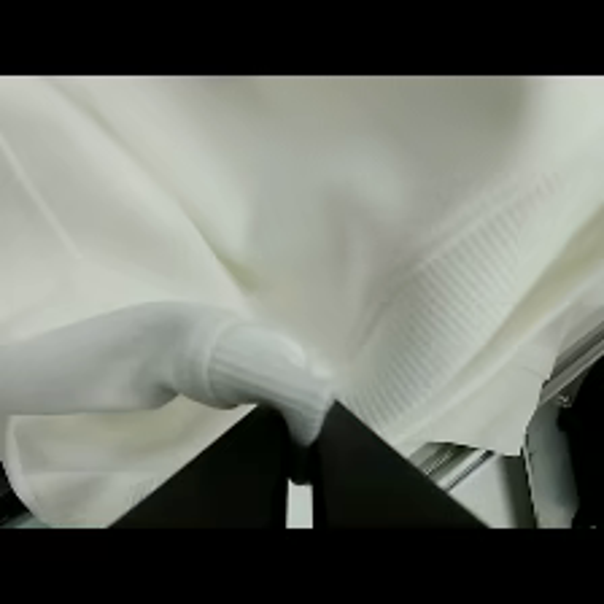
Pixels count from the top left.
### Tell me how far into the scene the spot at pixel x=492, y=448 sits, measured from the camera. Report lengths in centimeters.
Roughly 40.3 centimeters from the viewpoint.

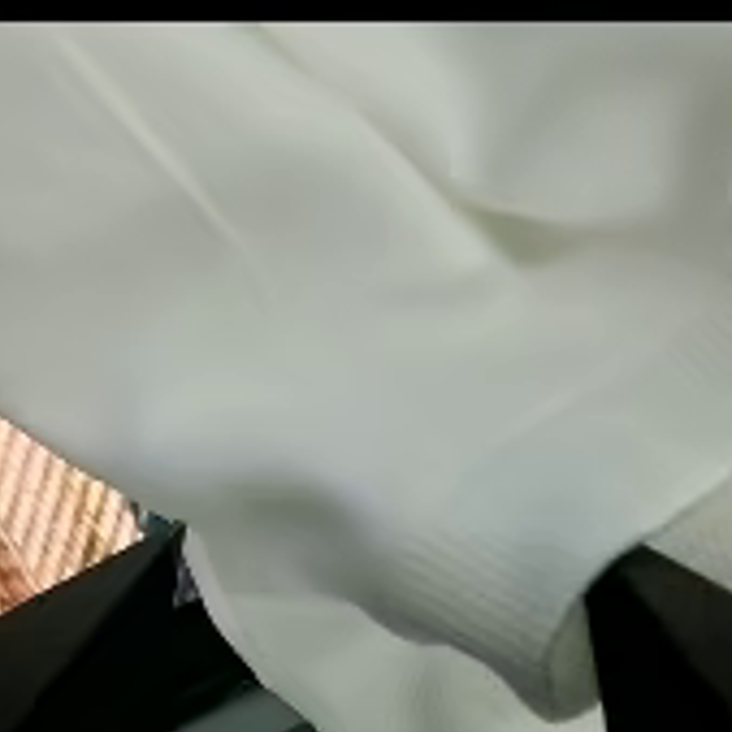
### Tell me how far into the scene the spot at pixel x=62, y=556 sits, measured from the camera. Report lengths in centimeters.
Roughly 24.9 centimeters from the viewpoint.

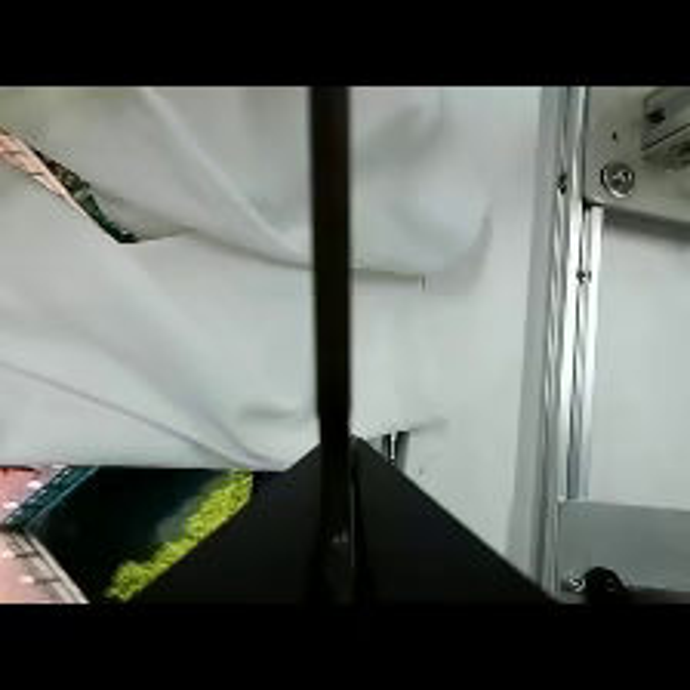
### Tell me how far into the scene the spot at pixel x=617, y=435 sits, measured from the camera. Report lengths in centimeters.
Roughly 38.6 centimeters from the viewpoint.

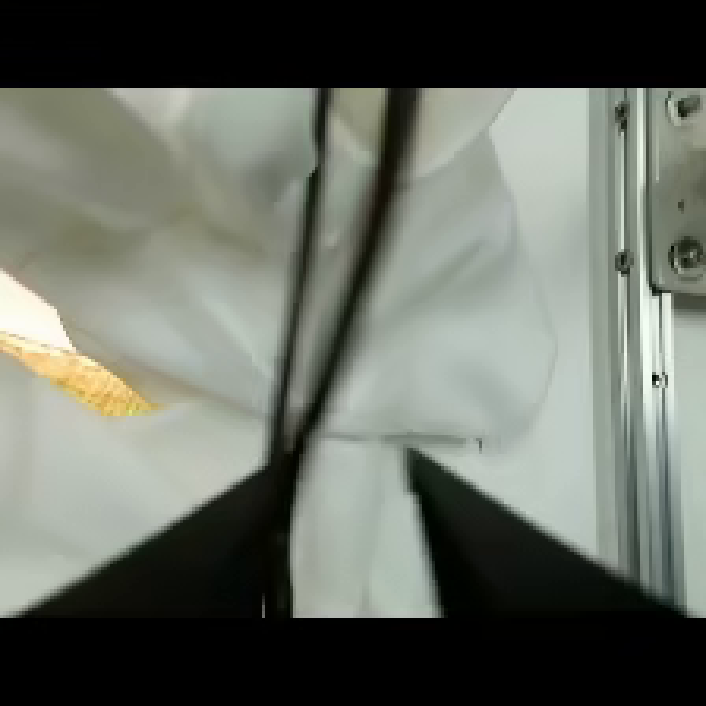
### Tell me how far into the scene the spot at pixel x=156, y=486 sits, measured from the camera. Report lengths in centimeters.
Roughly 25.3 centimeters from the viewpoint.

